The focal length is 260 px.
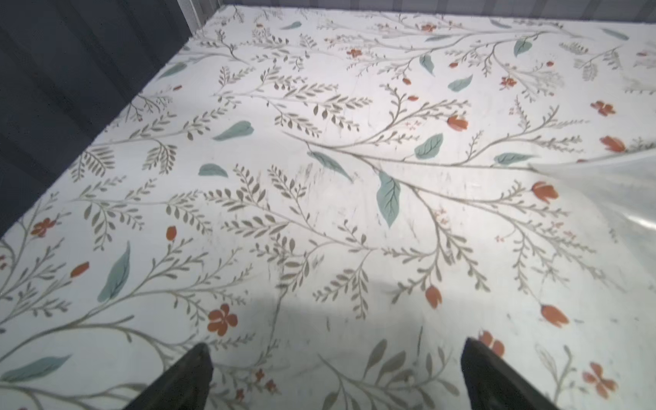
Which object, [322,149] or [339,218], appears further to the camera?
[322,149]

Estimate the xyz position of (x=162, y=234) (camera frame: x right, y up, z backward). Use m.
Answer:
(-0.100, -0.017, -0.161)

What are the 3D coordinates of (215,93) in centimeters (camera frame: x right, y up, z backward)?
(-10.0, 9.4, -23.7)

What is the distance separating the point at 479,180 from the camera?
16.6 cm

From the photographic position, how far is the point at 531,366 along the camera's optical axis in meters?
0.110

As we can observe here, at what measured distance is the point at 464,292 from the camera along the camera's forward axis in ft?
0.424

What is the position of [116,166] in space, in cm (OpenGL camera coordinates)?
(-15.5, 2.6, -19.5)

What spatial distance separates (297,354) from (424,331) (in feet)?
0.200

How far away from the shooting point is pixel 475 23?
10.97 inches

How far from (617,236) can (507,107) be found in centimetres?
11.1

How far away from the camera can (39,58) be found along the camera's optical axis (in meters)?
0.225

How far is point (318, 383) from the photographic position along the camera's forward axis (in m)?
0.113

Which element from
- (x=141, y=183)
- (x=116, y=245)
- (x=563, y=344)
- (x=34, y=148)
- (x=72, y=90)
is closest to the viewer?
(x=563, y=344)

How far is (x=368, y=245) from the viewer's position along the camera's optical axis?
0.147 m

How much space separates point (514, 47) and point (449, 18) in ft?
0.259

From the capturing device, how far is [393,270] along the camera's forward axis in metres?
0.138

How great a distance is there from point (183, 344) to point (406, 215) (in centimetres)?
13.5

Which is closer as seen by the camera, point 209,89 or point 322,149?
point 322,149

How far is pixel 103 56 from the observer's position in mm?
270

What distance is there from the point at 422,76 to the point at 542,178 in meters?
0.128

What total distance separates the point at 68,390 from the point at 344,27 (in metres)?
0.343

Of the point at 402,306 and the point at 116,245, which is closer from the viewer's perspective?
the point at 402,306

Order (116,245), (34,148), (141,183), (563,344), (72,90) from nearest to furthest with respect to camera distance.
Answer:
(563,344)
(116,245)
(141,183)
(34,148)
(72,90)
